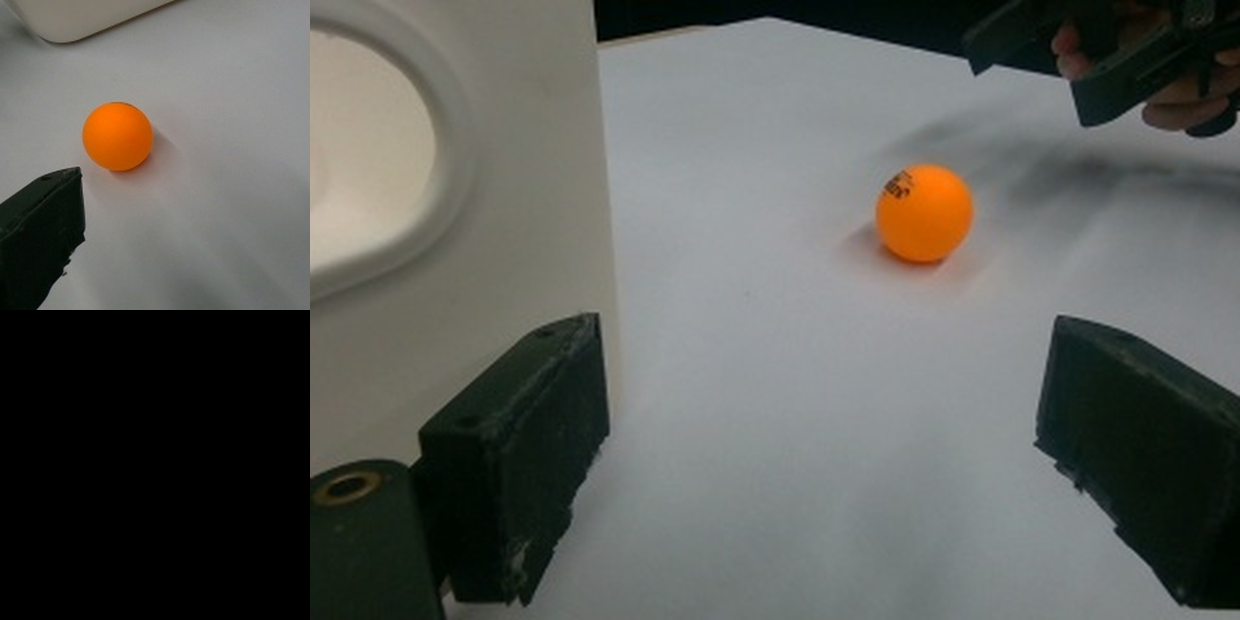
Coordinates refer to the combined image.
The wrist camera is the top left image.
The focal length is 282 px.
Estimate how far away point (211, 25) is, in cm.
28.0
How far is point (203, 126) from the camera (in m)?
0.194
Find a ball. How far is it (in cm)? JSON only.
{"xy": [117, 136], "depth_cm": 15.0}
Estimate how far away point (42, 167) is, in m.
0.181
